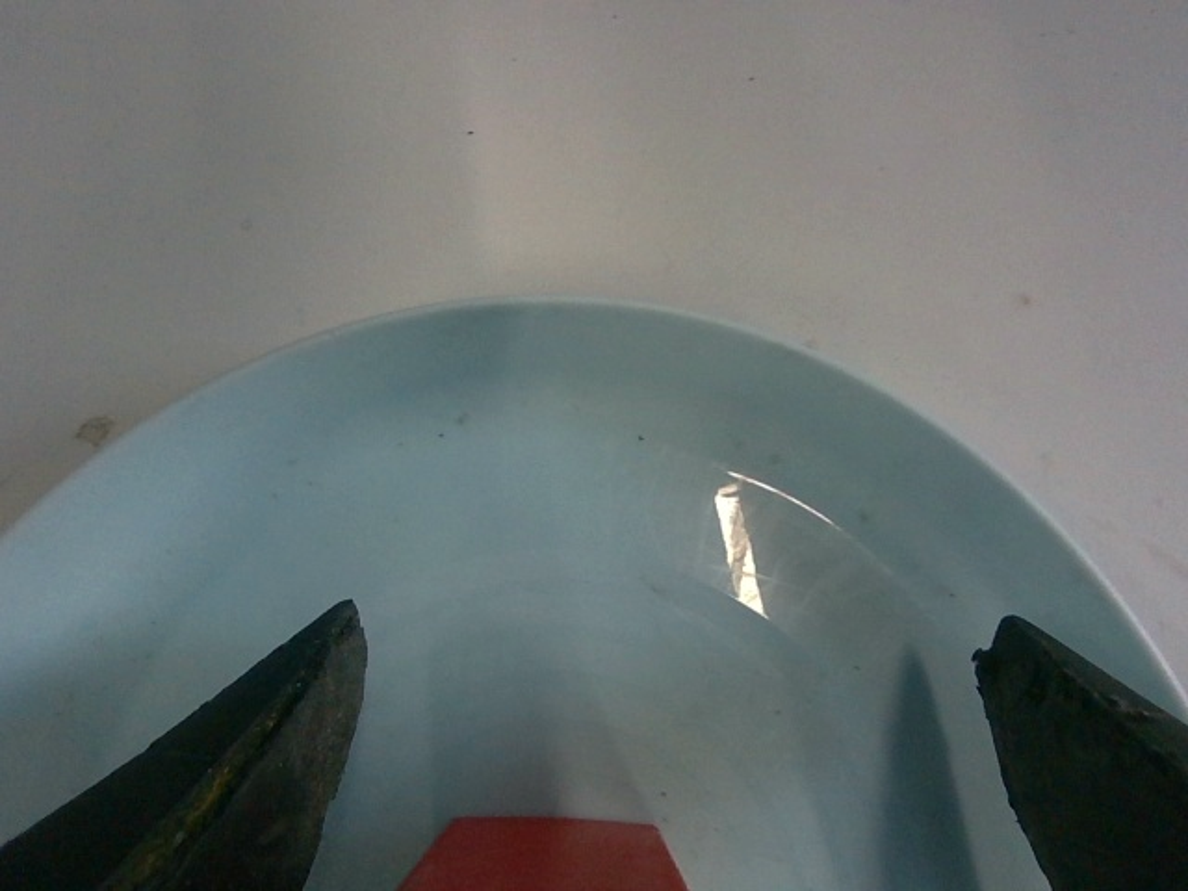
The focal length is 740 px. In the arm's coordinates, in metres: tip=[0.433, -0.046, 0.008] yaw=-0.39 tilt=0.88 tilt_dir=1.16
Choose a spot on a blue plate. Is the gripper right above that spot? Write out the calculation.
Blue plate: at (557, 483)
Going straight down, the gripper lands at: (660, 643)
Offset right in the picture ~ -0.017 m
Offset up in the picture ~ 0.025 m
Picture right, in the arm's axes = (cos(yaw), sin(yaw)) = (cos(-0.39), sin(-0.39)) = (0.925, -0.380)
Picture up, in the arm's axes = (-sin(yaw), cos(yaw)) = (0.380, 0.925)
Move = offset right * picture right + offset up * picture up = -0.017 * (0.925, -0.380) + 0.025 * (0.380, 0.925) = (-0.006, 0.030) m
Target = tip + move = (0.433, -0.046) + (-0.006, 0.030) = (0.427, -0.016) m
Length of the move = sqrt((-0.006)**2 + 0.030**2) = 0.031 m
Lined up (within 0.02 m)? 0.031 >= 0.02, so no
